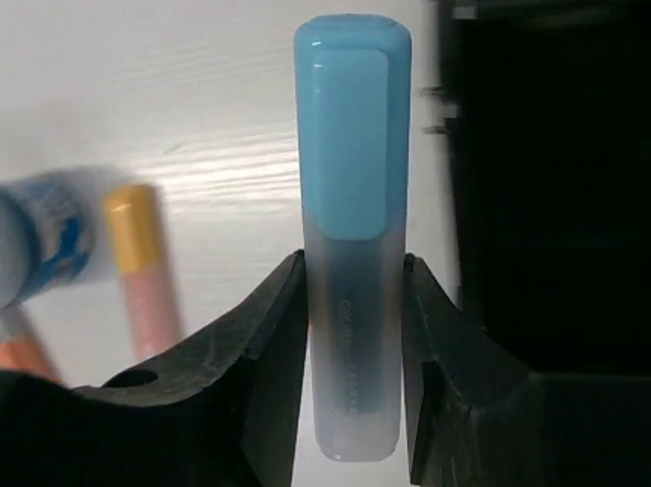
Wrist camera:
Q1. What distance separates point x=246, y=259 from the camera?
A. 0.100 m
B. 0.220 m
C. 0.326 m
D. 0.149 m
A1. C. 0.326 m

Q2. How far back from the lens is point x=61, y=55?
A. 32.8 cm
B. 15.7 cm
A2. A. 32.8 cm

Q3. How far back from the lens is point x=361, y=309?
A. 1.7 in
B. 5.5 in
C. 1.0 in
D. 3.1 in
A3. B. 5.5 in

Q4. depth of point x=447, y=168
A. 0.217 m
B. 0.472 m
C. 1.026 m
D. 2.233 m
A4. A. 0.217 m

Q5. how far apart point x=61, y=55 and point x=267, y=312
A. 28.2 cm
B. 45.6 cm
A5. A. 28.2 cm

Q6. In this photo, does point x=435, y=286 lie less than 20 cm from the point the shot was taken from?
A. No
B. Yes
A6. B. Yes

